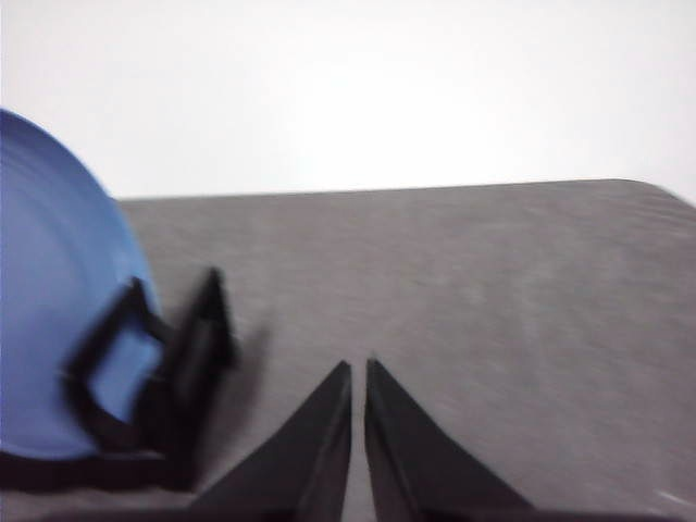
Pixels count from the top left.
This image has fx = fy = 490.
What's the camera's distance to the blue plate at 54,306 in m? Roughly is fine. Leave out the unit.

0.31

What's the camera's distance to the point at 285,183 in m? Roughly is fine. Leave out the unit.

0.73

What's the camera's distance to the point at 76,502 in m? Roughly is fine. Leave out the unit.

0.27

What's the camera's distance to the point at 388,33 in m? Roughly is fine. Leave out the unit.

0.64

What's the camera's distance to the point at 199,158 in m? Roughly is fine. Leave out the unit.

0.71

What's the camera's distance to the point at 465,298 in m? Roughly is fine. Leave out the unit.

0.44

